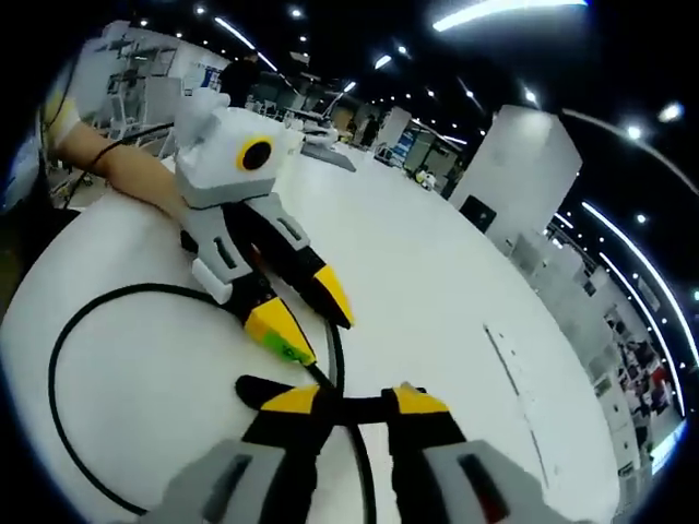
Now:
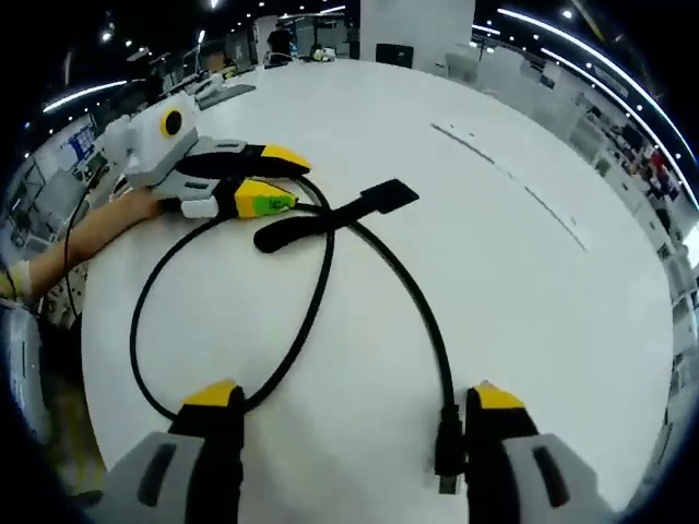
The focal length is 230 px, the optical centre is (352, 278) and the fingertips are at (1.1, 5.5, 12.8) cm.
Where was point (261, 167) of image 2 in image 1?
[305, 286]
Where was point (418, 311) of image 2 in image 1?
out of view
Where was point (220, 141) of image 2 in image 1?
[286, 215]
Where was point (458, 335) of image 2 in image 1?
out of view
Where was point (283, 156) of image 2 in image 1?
[333, 292]
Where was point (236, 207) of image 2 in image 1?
[247, 318]
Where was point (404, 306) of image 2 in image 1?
out of view
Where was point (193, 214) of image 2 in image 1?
[200, 280]
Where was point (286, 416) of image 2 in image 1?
out of view
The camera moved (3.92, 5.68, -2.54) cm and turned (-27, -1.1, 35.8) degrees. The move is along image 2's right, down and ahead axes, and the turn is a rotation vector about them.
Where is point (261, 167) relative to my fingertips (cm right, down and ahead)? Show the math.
In image 1: (305, 286)
Lens distortion: too large to triangulate
Depth ~ 18.9 cm
Right of the camera ~ -8.6 cm
Down from the camera ~ -10.6 cm
From the fingertips = (right, down, depth) - fingertips = (-8.6, -10.6, 18.9) - (1.1, 5.5, 12.8) = (-9.7, -16.1, 6.1) cm
Between the fingers? no
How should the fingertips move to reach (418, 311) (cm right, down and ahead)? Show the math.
In image 1: out of view, so can't triangulate
Depth ~ 14.2 cm
Right of the camera ~ 4.3 cm
Down from the camera ~ 2.1 cm
From the fingertips = (right, down, depth) - fingertips = (4.3, 2.1, 14.2) - (1.1, 5.5, 12.8) = (3.2, -3.4, 1.4) cm
Between the fingers? no
